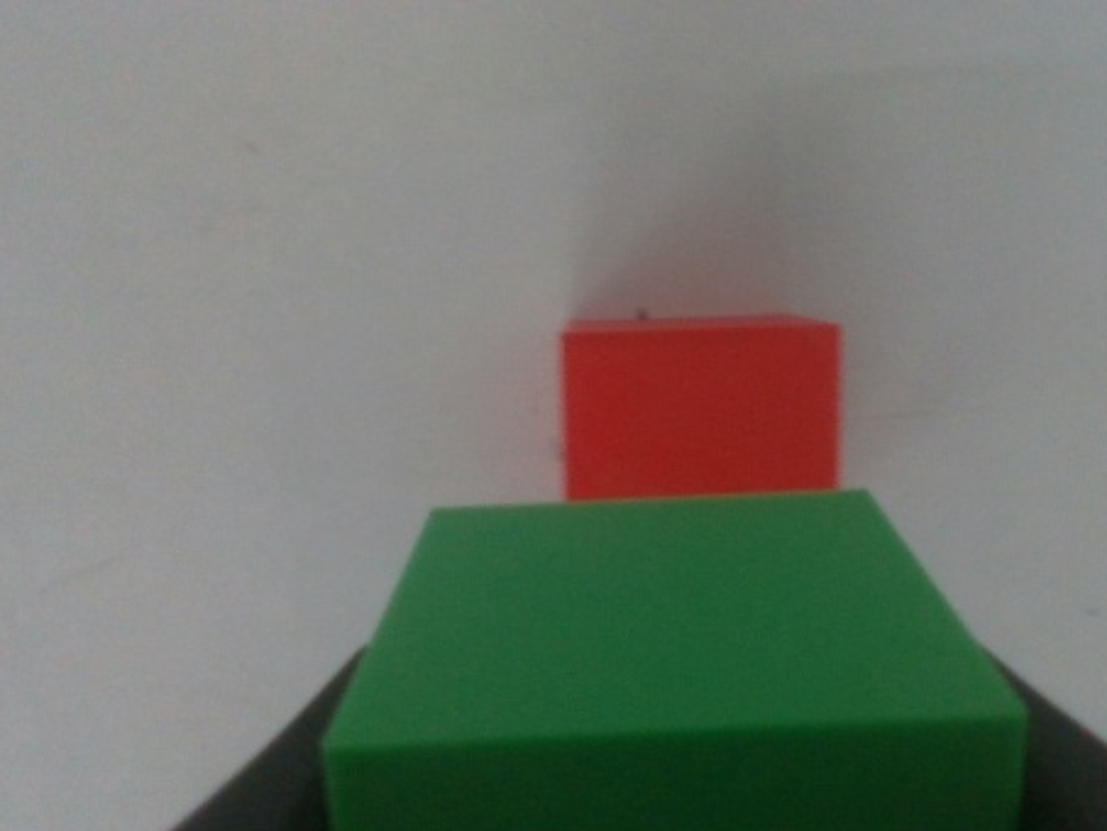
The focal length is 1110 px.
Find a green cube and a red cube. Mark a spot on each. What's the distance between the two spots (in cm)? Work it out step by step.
Green cube: at (678, 692), depth ~ 9.1 cm
Red cube: at (700, 394), depth ~ 18.2 cm
Difference across the image ~ 2.9 cm
Depth difference = 18.2 - 9.1 = 9.1 cm
Total distance = sqrt(difference across the image**2 + depth difference**2) = sqrt(2.9**2 + 9.1**2) = 9.6 cm
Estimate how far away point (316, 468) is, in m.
0.234
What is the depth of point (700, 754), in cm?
8.5
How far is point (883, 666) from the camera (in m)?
0.098
